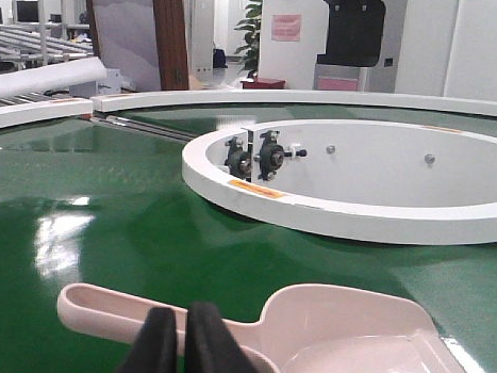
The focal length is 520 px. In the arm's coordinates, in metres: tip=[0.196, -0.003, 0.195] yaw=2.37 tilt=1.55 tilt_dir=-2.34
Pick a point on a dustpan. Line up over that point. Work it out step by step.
Dustpan: at (364, 370)
Spot straight below the gripper: (180, 338)
Gap right in the picture ≈ 0.136 m
Gap up in the picture ≈ 0.209 m (measured in the arm's xy plane; from this camera angle, the point appears below the landing spot)
Picture right, in the arm's axes = (cos(yaw), sin(yaw)) = (cos(2.37), sin(2.37)) = (-0.717, 0.697)
Picture up, in the arm's axes = (-sin(yaw), cos(yaw)) = (-0.697, -0.717)
Move = gap right × picture right + gap up × picture up = 0.136 × (-0.717, 0.697) + 0.209 × (-0.697, -0.717) = (-0.243, -0.055) m
Target = tip + move = (0.196, -0.003) + (-0.243, -0.055) = (-0.047, -0.058) m
Distance to move = √((-0.243)² + (-0.055)²) = 0.249 m
Lined up already (within 0.02 m)? 0.249 ≥ 0.02, so no
